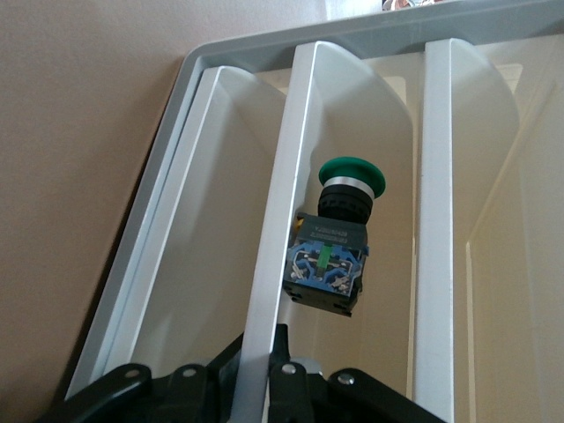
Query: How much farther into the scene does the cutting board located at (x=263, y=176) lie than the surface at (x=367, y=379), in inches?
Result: Not in the image.
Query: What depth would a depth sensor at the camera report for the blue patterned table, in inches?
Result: Not found.
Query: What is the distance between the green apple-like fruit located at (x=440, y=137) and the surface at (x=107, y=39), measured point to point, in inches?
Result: Green apple-like fruit not found.
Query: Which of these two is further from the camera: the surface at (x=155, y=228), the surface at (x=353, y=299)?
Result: The surface at (x=155, y=228).
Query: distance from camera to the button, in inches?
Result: 6.2 inches.
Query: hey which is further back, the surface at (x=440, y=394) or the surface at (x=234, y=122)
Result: The surface at (x=234, y=122).
